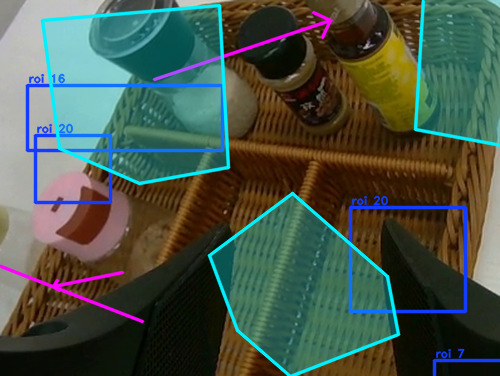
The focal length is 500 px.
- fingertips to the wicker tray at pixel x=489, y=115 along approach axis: 12 centimetres
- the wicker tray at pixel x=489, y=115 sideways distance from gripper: right: 10 centimetres
